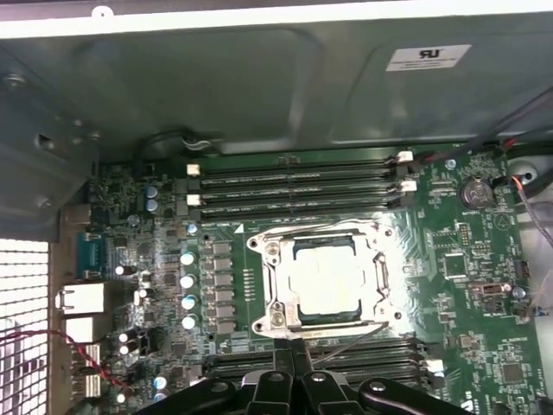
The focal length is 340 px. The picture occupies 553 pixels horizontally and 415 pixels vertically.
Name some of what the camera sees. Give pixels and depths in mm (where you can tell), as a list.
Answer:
- thin wire lever [364,340]
- cover [275,286]: 227 mm
- cpu [324,280]: 225 mm

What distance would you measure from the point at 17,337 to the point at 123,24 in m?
0.159

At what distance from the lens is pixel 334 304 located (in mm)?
223

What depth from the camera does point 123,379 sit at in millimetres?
203

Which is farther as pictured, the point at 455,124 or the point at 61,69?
the point at 455,124

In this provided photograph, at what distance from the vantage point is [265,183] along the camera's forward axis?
238 millimetres

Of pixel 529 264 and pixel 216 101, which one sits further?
pixel 529 264

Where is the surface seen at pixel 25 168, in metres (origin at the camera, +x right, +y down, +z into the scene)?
(-0.109, -0.019, 0.147)

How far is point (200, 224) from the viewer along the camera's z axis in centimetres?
23.5

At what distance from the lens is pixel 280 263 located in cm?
22.9

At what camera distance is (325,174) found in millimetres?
242

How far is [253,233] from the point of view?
23.6 centimetres

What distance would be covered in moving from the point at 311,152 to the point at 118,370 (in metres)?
0.196

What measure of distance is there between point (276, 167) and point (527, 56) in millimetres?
148

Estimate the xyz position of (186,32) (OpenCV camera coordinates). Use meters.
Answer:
(-0.032, -0.062, 0.118)

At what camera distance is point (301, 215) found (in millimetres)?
238

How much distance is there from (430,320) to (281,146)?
0.517 feet

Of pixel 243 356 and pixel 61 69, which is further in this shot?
pixel 243 356
